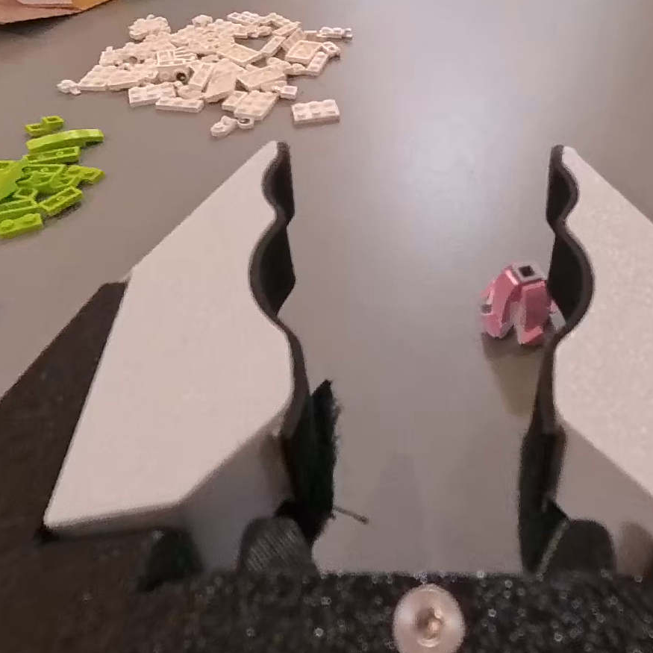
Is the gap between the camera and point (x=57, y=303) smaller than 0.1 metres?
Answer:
no
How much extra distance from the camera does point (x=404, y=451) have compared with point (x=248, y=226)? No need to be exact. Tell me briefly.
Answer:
0.09 metres.
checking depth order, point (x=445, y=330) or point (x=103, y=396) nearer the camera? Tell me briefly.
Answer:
Point (x=103, y=396) is closer to the camera.
